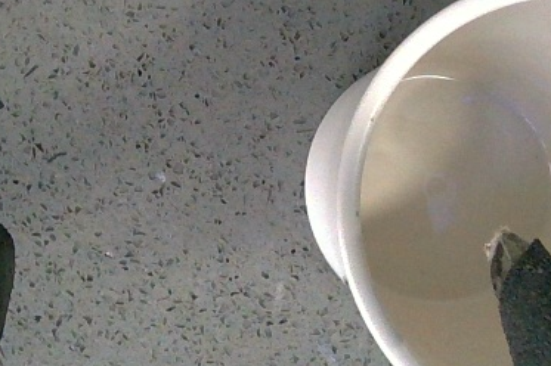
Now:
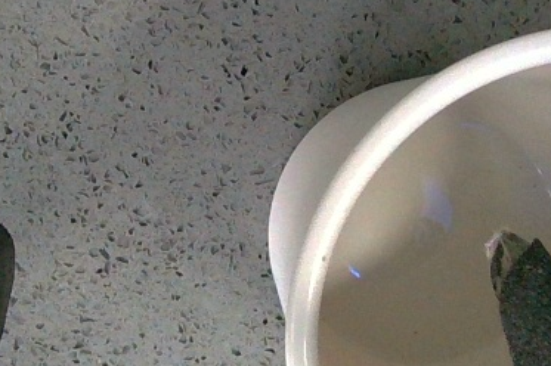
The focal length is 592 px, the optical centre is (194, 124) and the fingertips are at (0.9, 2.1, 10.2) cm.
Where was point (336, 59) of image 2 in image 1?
[375, 34]
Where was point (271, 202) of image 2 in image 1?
[308, 149]
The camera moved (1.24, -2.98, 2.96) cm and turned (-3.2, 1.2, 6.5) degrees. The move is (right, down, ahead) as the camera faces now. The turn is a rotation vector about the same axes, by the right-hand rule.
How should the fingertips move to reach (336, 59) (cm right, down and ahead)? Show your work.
Same point in image 1: (375, 34)
Lens distortion: small
Without the rotation = (375, 34) rotated by (3.2, -1.2, -6.5) degrees = (350, -19)
Parallax in y = -19 − 59 = -78 px
Pixels from centre = -19 − 124 = -143 px
Depth = (focal length × move down − pixels from centre × move ahead) / parallax = (592 × (-2.98) − (-143) × 2.96) / (-78) = (-1764.16 − (-423.28)) / (-78) = -1340.88 / (-78) = 17.2 cm
Right of the camera = (x − centre x) × depth / focal length = (336 − 194) × 17.2 / 592 = 4.1 cm
Down from the camera = (y − centre y) × depth / focal length = (59 − 124) × 17.2 / 592 = -1.9 cm
Offset = (right, down, depth) − fingertips = (4.1, -1.9, 17.2) − (0.9, 2.1, 10.2) = (3.2, -4.0, 7.0) cm
Between the fingers? no
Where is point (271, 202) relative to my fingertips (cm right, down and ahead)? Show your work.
Same point in image 1: (308, 149)
Lens distortion: small
Without the rotation = (308, 149) rotated by (3.2, -1.2, -6.5) degrees = (295, 104)
Parallax in y = 104 − 202 = -98 px
Pixels from centre = 104 − 124 = -20 px
Depth = (focal length × move down − pixels from centre × move ahead) / parallax = (592 × (-2.98) − (-20) × 2.96) / (-98) = (-1764.16 − (-59.2)) / (-98) = -1704.96 / (-98) = 17.4 cm
Right of the camera = (x − centre x) × depth / focal length = (271 − 194) × 17.4 / 592 = 2.3 cm
Down from the camera = (y − centre y) × depth / focal length = (202 − 124) × 17.4 / 592 = 2.3 cm
Offset = (right, down, depth) − fingertips = (2.3, 2.3, 17.4) − (0.9, 2.1, 10.2) = (1.4, 0.2, 7.2) cm
Between the fingers? no
